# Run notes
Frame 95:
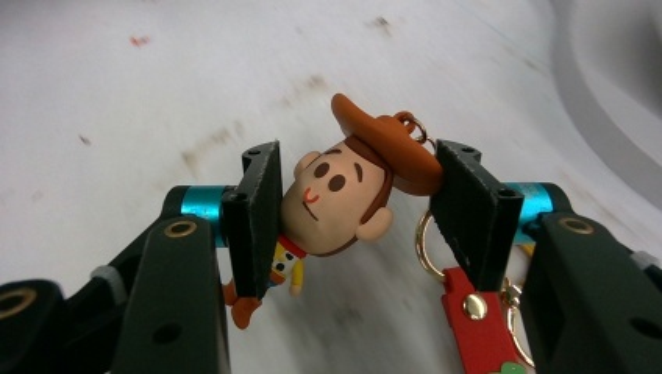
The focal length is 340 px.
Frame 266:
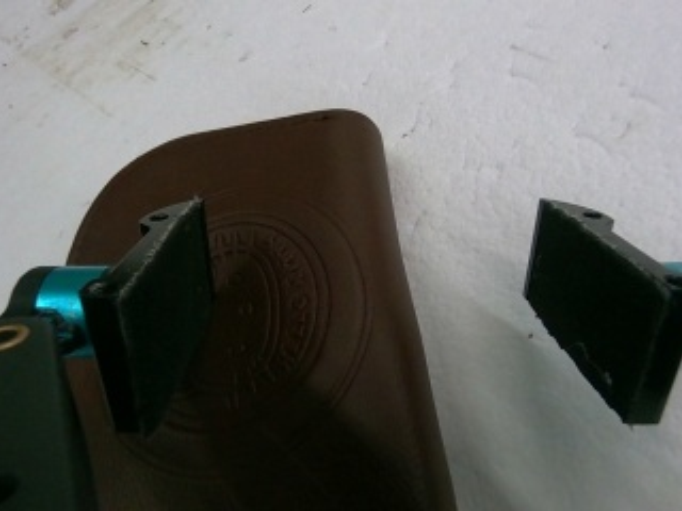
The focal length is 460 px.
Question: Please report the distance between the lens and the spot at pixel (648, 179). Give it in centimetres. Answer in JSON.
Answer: {"answer_cm": 11.7}

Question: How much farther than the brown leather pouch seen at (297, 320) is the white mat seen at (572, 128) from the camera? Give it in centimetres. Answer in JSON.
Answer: {"answer_cm": 2.2}

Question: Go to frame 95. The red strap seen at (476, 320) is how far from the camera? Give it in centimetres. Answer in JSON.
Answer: {"answer_cm": 10.9}

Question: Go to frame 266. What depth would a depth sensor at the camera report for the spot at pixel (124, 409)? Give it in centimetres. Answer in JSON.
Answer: {"answer_cm": 7.3}

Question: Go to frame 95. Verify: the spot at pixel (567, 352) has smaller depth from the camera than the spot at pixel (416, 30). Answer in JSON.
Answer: {"answer": true}

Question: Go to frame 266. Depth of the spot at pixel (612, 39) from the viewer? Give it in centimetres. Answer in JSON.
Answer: {"answer_cm": 13.9}

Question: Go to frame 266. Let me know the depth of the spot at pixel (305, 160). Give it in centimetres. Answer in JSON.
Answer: {"answer_cm": 12.6}

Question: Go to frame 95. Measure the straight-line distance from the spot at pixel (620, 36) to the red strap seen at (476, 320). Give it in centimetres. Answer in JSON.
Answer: {"answer_cm": 12.9}

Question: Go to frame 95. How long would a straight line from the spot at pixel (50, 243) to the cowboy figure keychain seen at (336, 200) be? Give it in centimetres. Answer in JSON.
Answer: {"answer_cm": 13.4}

